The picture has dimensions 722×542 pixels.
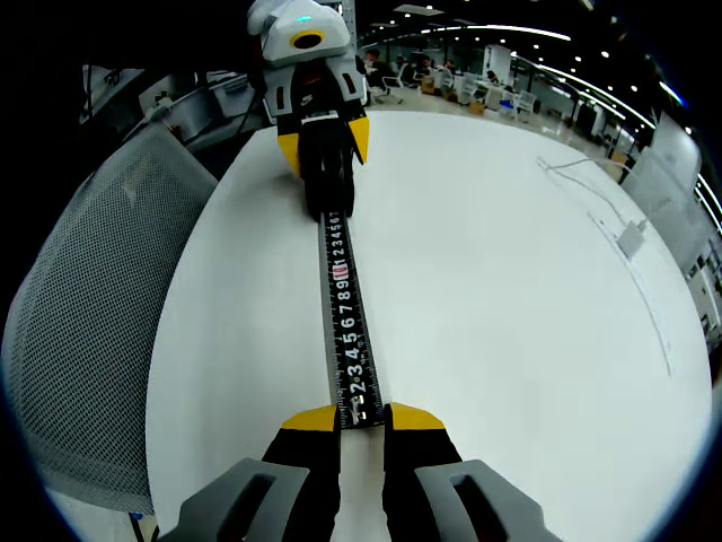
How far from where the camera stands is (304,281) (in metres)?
0.18

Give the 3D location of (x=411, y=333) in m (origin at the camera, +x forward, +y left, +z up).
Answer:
(0.151, -0.031, -0.030)

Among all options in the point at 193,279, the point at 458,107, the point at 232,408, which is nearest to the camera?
the point at 232,408

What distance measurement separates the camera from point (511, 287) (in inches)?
6.71

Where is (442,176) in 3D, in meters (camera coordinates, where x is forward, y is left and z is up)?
(0.265, -0.098, 0.138)

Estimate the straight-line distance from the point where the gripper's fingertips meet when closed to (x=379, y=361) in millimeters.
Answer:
23

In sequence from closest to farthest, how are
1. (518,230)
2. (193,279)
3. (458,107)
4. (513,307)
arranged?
(513,307), (193,279), (518,230), (458,107)

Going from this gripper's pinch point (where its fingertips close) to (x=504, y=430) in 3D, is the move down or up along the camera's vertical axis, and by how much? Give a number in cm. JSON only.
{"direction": "down", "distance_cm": 2.8}

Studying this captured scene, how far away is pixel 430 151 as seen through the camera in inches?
12.18

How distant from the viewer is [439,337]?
149 millimetres

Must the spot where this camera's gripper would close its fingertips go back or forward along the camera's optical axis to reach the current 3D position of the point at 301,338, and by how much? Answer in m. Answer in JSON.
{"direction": "forward", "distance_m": 0.025}

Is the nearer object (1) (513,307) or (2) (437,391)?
(2) (437,391)

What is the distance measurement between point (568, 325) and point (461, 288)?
0.11m

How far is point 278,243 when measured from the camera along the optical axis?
20.3 centimetres

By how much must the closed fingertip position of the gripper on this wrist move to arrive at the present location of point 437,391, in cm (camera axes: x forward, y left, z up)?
(0.4, -4.0, -0.1)

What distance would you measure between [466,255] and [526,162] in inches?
13.13

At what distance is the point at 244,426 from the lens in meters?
0.12

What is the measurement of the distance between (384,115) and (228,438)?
0.59 meters

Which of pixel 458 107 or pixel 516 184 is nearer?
pixel 516 184

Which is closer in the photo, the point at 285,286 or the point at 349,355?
the point at 349,355

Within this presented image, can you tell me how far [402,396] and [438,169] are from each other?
0.27 m

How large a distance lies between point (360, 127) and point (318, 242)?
124mm

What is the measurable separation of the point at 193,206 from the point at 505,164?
0.49 metres

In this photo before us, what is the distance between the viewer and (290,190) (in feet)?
0.84

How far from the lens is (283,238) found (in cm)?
20.6

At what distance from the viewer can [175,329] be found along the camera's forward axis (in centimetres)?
15.2

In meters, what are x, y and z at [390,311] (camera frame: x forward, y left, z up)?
(0.161, -0.018, -0.016)
